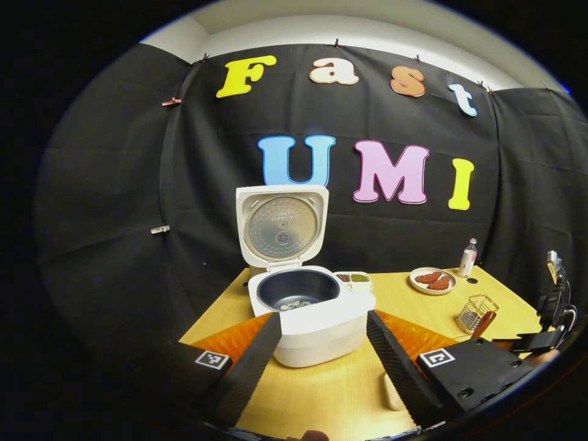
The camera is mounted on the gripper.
In this image, which is closer: the surface at (470,169) or the surface at (312,311)?

the surface at (312,311)

Tell me if the surface at (260,200) is beyond 74 cm from the camera.

no

What's the length of the vector from the surface at (460,322) to the surface at (350,285)? (Unit: centimeters)

about 42.8 cm

depth of the surface at (274,125)
(Unit: centimeters)

about 75.0 cm

The surface at (286,224): less than 80 cm from camera?

yes

Taking depth into account, what's the distance between the surface at (470,169) and the surface at (312,311)? (Unit: centimeters)

about 104.2 cm

Roughly how far is the surface at (274,125) from the surface at (286,224) in the actual scene? (Unit: centimeters)

about 53.6 cm

What's the distance from my viewpoint to the surface at (460,322)? (Unit: centimeters)

about 33.3 cm

